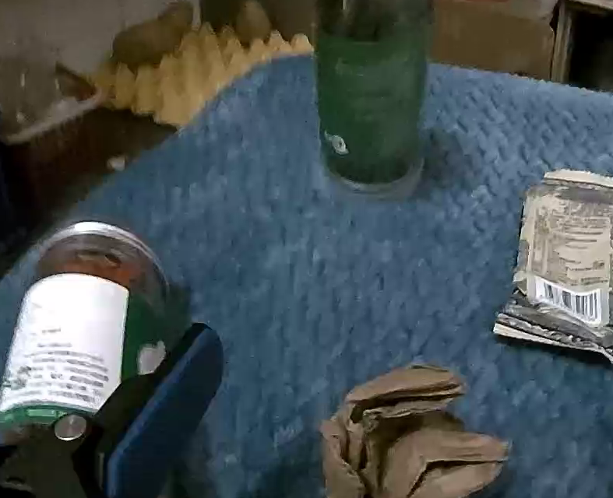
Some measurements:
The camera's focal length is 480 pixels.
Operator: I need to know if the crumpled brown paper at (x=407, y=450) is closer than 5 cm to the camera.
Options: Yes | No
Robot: No
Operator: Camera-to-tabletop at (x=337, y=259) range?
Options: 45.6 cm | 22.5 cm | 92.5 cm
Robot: 22.5 cm
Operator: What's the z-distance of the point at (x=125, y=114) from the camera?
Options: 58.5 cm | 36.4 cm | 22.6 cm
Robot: 58.5 cm
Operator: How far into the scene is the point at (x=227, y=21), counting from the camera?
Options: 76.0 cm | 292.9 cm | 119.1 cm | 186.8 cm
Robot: 76.0 cm
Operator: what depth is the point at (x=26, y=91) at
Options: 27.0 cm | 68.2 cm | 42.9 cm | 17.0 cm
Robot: 42.9 cm
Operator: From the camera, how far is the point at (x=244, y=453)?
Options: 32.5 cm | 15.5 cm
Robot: 15.5 cm
